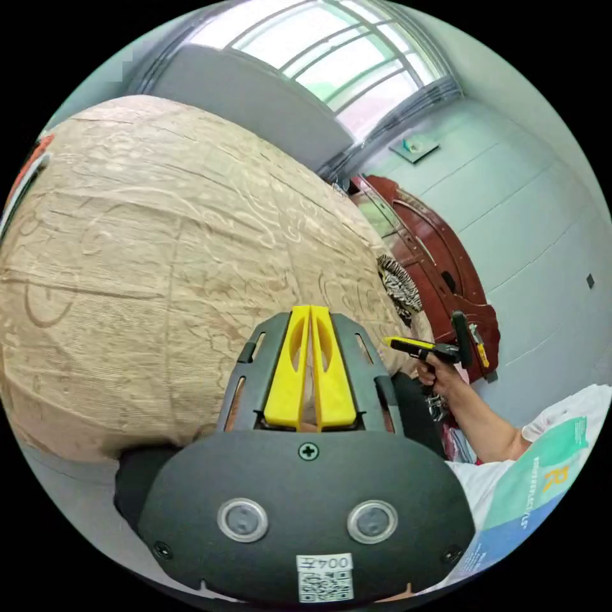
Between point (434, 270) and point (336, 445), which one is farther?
point (434, 270)

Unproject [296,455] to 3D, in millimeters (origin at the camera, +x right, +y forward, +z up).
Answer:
(-4, 45, -44)

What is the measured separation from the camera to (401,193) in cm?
164.6

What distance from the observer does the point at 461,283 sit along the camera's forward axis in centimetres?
124.9

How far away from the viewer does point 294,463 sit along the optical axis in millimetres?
43

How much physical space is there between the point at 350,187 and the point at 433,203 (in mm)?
1044

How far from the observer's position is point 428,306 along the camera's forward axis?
124.5cm

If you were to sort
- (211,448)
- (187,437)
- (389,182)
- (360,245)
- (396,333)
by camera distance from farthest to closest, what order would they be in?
(389,182) → (360,245) → (396,333) → (187,437) → (211,448)

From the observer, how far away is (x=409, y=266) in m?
1.383

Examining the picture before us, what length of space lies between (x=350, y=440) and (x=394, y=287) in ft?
4.030

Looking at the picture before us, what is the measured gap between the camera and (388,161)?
6.288 ft

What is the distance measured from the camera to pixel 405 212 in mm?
1587

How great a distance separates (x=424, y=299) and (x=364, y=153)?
2.449 metres

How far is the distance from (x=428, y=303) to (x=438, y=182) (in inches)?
62.09

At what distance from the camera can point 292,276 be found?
47.1 centimetres

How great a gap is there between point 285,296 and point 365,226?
4.805 feet

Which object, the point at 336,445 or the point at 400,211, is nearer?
the point at 336,445

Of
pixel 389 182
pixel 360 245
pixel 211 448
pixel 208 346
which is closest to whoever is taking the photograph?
pixel 211 448

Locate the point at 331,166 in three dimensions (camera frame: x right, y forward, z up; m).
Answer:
(0.345, 2.156, 2.186)

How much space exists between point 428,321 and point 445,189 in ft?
5.308

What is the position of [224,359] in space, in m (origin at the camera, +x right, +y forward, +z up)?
(-0.122, 0.238, -0.067)

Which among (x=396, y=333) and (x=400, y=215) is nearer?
(x=396, y=333)

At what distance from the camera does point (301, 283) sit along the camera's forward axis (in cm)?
48.7
